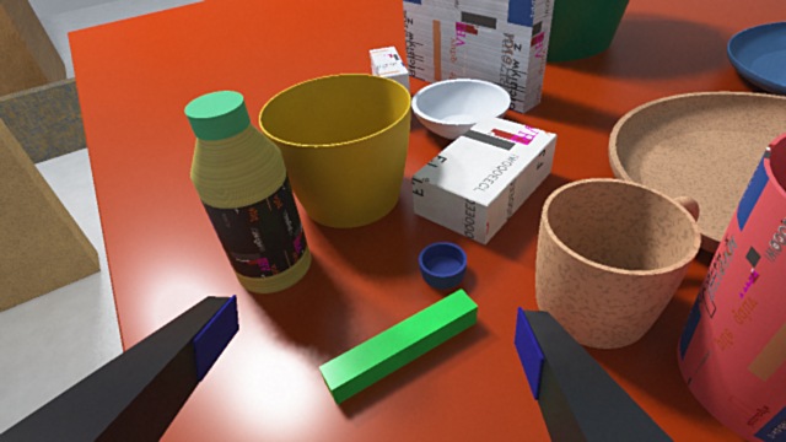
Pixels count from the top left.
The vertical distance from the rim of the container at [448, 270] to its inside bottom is 11 millimetres.
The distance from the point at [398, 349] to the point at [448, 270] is 74 millimetres.
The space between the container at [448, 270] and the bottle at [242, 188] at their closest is 76 millimetres.
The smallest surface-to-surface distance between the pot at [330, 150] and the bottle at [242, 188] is 9 millimetres.
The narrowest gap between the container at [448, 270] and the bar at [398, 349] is 14 millimetres.
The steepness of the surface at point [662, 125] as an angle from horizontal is 31 degrees.
